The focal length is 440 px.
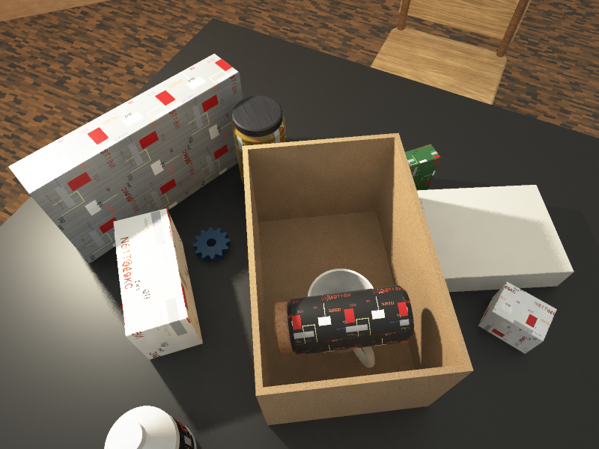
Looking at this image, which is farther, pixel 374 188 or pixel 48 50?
pixel 48 50

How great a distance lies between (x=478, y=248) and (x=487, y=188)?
0.360ft

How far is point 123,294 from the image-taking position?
529 millimetres

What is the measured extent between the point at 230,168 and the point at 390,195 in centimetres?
28.8

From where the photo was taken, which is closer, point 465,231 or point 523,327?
point 523,327

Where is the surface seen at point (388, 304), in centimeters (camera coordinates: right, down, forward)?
(9.3, 8.4, 46.5)

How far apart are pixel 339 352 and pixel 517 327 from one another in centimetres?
22.5

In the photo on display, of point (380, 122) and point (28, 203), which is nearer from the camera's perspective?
point (28, 203)

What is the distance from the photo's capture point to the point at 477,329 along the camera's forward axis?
1.979 ft

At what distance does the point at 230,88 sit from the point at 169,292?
0.300 meters

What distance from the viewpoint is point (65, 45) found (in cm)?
239.3

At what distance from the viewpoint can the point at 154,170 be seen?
2.067 feet

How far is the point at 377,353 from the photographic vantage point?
58.3cm

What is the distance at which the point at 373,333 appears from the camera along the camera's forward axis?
0.462 m

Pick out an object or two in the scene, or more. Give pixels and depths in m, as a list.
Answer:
- jar (344, 320): 0.462 m
- box (155, 285): 0.535 m

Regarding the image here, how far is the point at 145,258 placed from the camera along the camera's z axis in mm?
555

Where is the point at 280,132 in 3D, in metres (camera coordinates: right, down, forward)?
(-0.027, -0.130, 0.629)

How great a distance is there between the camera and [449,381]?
17.16 inches
